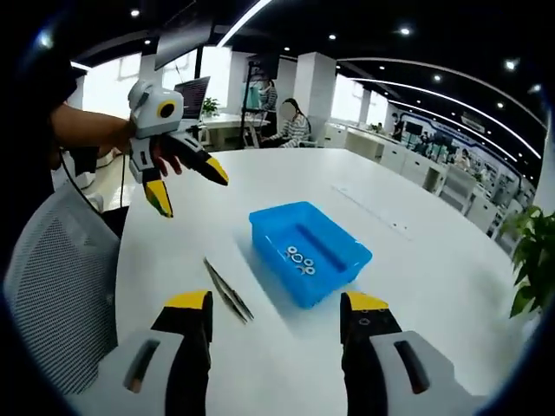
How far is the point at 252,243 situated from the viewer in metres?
0.309

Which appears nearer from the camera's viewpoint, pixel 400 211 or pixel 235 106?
pixel 400 211

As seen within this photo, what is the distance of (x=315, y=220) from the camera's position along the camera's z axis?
1.077ft

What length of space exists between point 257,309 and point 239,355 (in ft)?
0.217

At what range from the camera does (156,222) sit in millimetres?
317

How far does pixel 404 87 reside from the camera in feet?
11.312

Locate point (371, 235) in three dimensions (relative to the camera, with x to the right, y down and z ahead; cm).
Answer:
(20.3, 5.1, 36.3)

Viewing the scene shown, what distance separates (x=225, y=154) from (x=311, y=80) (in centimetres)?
379.7

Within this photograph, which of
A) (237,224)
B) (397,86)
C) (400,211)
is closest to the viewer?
(237,224)

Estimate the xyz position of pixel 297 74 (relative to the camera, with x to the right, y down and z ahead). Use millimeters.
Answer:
(463, -3309, 3508)

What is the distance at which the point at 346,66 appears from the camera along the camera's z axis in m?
3.353

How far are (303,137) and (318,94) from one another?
2.315 m

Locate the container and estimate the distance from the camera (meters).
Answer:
(310, 248), 0.312 meters

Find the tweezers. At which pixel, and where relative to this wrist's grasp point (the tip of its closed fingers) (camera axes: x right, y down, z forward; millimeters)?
(227, 292), offset (-72, 45, 95)

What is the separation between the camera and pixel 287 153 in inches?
33.03

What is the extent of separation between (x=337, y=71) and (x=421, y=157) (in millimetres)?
3807

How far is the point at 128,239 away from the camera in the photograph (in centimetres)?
26.0

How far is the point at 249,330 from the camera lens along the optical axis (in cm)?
17.9

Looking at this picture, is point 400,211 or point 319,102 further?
point 319,102
